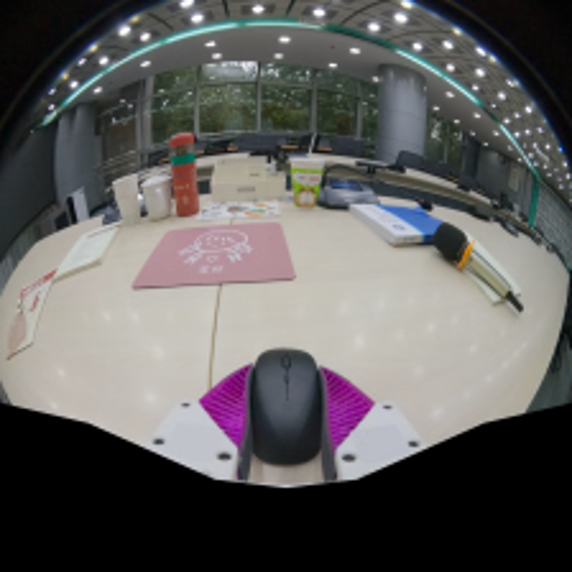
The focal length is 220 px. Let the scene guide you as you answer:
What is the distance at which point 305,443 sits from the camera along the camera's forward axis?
109 millimetres

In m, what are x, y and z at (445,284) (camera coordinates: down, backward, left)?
(-0.001, -0.324, -0.284)

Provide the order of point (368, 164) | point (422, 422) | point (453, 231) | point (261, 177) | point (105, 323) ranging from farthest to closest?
1. point (368, 164)
2. point (261, 177)
3. point (453, 231)
4. point (105, 323)
5. point (422, 422)

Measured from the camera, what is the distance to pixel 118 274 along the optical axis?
31.9cm

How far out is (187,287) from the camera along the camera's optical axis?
0.298 metres

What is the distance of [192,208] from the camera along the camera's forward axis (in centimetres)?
52.0

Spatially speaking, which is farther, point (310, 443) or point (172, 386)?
point (172, 386)

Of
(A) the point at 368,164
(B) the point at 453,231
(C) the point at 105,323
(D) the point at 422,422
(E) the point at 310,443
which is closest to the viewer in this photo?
(E) the point at 310,443

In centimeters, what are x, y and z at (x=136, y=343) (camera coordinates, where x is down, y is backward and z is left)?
(6.9, -21.3, 17.6)

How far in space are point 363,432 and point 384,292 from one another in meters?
0.258

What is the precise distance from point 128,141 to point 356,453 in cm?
584.7

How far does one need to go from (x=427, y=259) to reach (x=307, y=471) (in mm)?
432

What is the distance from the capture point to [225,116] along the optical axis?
3.751 meters

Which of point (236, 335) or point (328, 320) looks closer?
point (236, 335)

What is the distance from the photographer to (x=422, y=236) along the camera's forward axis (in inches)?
16.68

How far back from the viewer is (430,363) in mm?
203

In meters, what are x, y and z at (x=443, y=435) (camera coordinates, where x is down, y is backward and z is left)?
(0.144, -0.132, -0.151)

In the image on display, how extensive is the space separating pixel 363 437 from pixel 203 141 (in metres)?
4.686

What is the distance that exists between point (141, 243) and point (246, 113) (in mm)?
5111

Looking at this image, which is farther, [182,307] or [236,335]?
[182,307]

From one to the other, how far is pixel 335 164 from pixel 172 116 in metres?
4.437

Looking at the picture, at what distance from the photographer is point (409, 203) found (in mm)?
758

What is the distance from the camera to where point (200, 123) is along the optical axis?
3702mm
